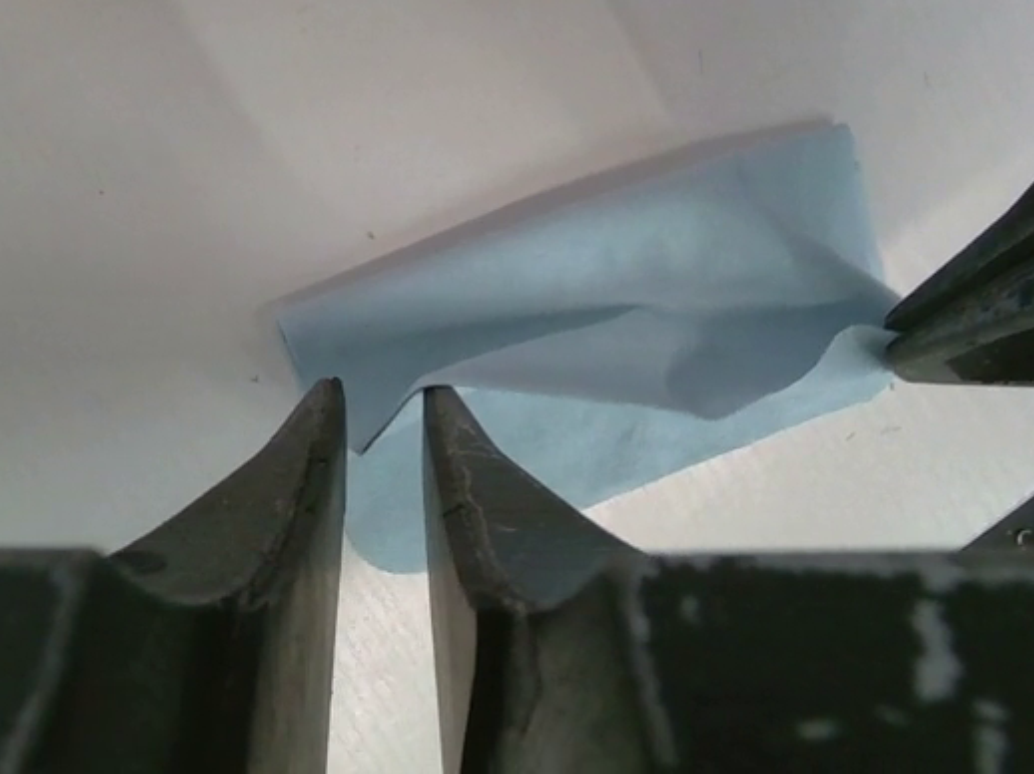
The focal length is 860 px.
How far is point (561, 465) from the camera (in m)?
0.183
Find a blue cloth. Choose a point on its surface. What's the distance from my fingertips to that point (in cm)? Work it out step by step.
Where the fingertips would meet: pixel (381, 402), depth ≈ 14.9 cm
Blue cloth: pixel (643, 316), depth ≈ 18.4 cm
Ahead = object depth - fingertip depth = 18.4 - 14.9 = 3.5 cm
Right of the fingertips ≈ 5.5 cm
Down from the fingertips ≈ -1.4 cm
Straight-line distance = sqrt(ahead^2 + right^2 + down^2) = sqrt(3.5^2 + 5.5^2 + (-1.4)^2) = 6.7 cm
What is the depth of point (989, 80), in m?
0.203
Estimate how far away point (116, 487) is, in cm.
16.9
